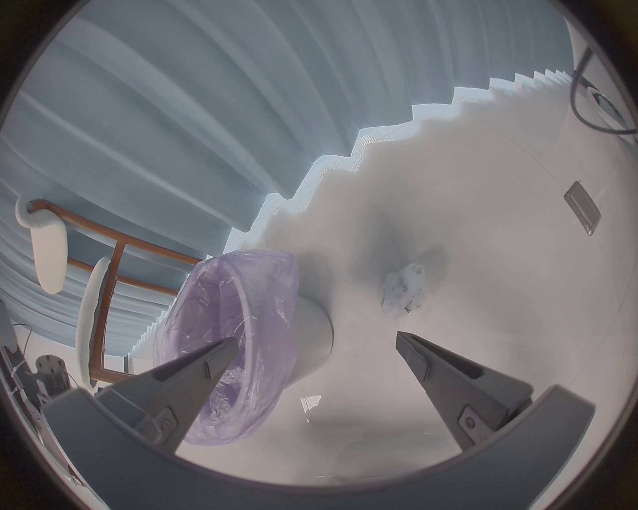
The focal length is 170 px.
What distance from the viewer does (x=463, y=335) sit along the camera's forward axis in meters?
0.227

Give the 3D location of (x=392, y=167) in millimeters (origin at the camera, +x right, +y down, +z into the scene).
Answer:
(195, -230, 399)

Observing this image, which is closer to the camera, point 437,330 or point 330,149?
point 437,330

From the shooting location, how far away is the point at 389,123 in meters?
0.414

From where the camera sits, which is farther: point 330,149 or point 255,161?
point 330,149

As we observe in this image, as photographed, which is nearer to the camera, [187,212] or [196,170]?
[196,170]

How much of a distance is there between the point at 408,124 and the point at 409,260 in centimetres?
43.8

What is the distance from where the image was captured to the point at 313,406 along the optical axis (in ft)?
1.027

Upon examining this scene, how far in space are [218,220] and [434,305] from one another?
0.705 m

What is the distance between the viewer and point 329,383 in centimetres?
31.6

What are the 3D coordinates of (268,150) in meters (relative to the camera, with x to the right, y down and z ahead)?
(-0.129, -0.274, 0.396)

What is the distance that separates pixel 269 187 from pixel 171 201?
328 mm

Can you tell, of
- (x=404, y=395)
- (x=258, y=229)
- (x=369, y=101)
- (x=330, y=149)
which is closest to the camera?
(x=404, y=395)

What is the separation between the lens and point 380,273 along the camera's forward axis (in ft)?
1.117

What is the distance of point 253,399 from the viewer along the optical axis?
0.134 meters

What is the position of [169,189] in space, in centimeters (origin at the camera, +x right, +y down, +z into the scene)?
(-38.8, -17.1, 34.3)

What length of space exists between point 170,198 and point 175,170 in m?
0.135

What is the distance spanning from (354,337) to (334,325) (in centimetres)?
5.3

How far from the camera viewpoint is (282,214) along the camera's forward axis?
550 mm

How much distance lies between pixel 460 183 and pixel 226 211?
2.083 feet

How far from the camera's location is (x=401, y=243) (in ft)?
1.102

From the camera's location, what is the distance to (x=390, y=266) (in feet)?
1.096

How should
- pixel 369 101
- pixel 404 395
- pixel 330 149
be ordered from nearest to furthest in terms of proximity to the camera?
pixel 404 395 < pixel 369 101 < pixel 330 149
